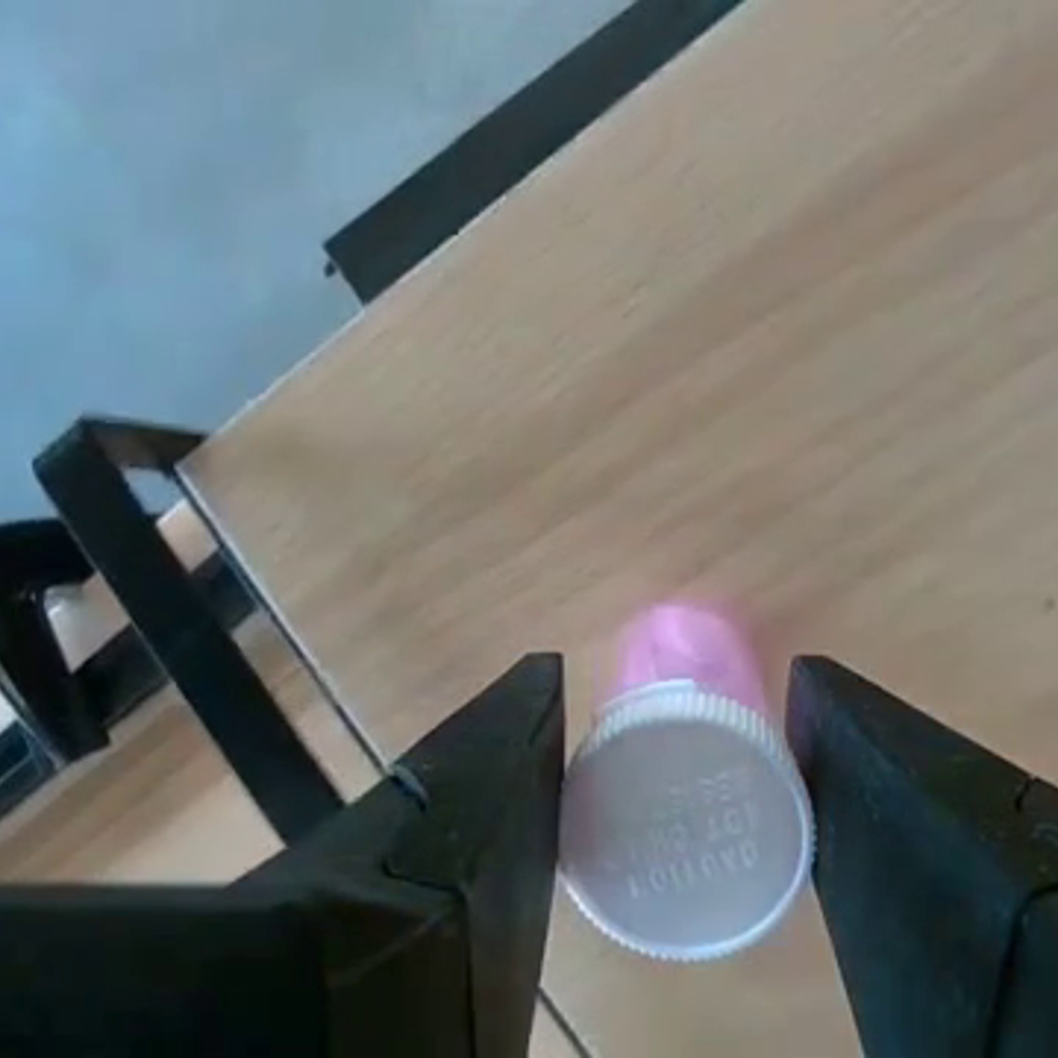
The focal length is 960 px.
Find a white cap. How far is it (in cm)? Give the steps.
Pixel: (689, 821)
Opposite edges: (681, 960), (693, 684)
Size in pixels = √((693 - 681)² + (960 - 684)²) = 276 px
Real size ≈ 2.7 cm
Distance = focal length × real size / size in pixels = 960 × 2.7 / 276 = 9.4 cm
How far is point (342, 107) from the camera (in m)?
1.225
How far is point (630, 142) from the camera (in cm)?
15.2
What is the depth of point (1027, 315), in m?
0.146
